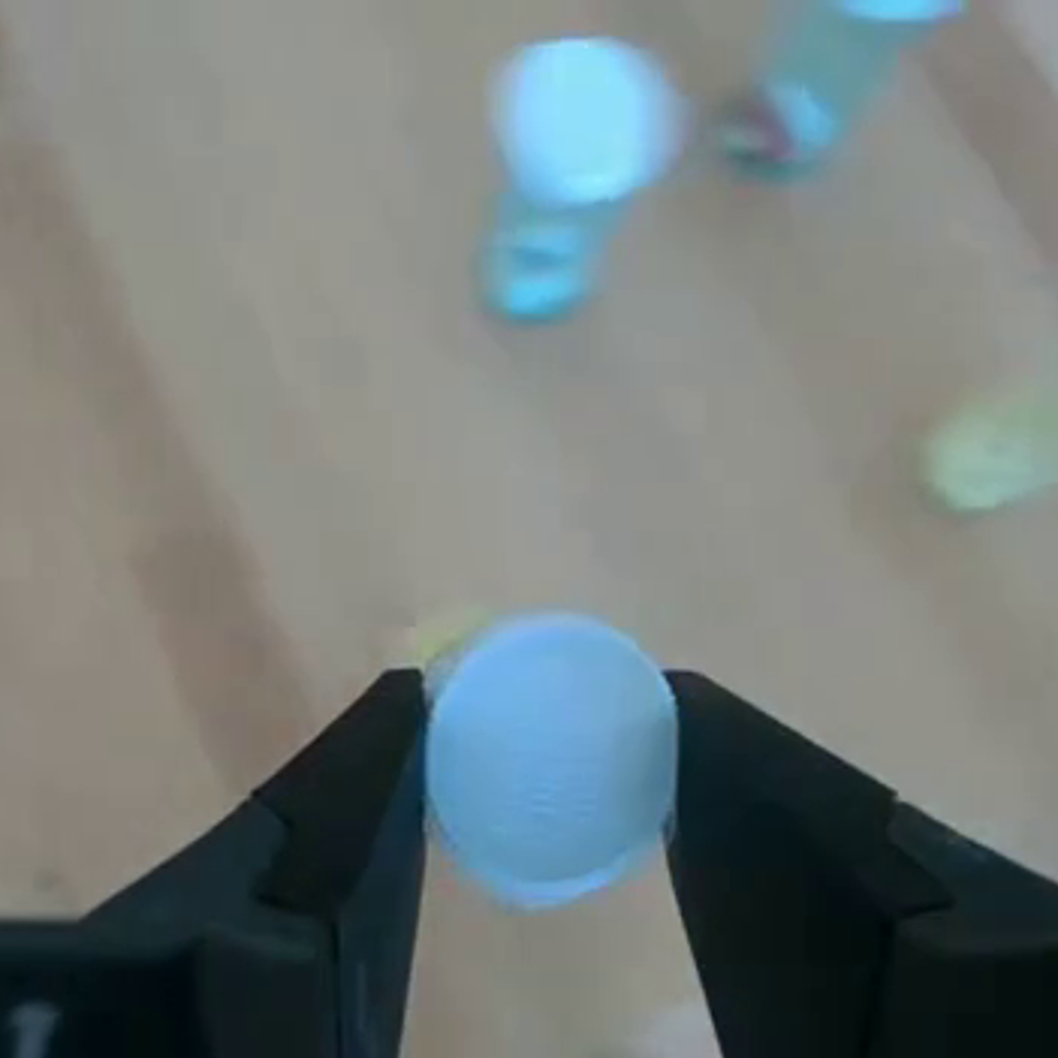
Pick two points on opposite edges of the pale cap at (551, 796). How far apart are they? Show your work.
Physical size ≈ 2.7 cm
Edges: (551, 616), (551, 905)
Size in pixels = 905 - 616 = 289 px
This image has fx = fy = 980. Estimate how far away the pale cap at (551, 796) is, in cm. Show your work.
Distance from the camera = focal length * physical size / size in pixels = 980 * 2.7 / 289 = 9.2 cm
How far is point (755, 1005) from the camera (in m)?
0.083
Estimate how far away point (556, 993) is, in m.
0.189
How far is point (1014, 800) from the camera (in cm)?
20.2
